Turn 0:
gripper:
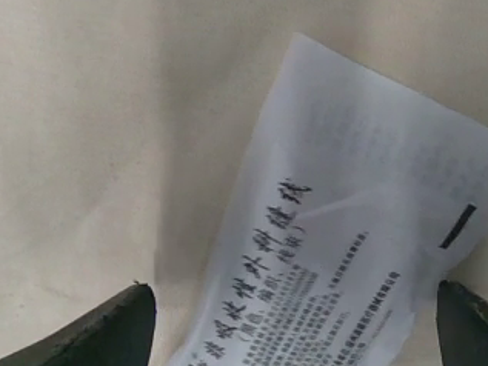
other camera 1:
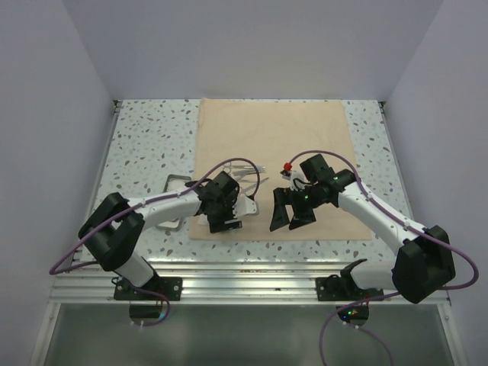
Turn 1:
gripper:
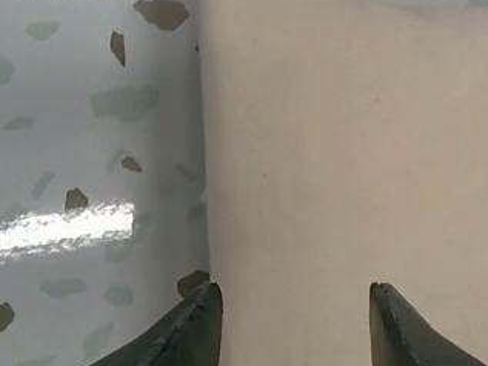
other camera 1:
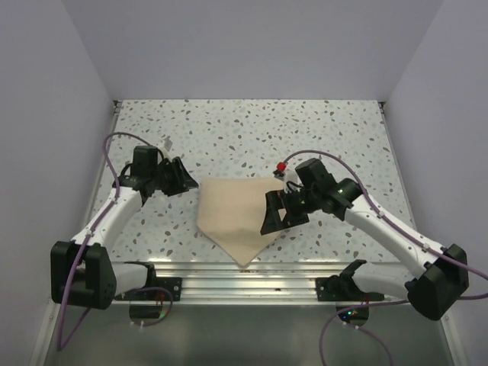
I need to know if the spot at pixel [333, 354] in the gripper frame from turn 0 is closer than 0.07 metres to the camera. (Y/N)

N

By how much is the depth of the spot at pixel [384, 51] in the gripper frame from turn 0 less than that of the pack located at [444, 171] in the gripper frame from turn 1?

0.118 metres

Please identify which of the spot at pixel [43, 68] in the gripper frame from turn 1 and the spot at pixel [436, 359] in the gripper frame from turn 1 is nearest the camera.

the spot at pixel [436, 359] in the gripper frame from turn 1

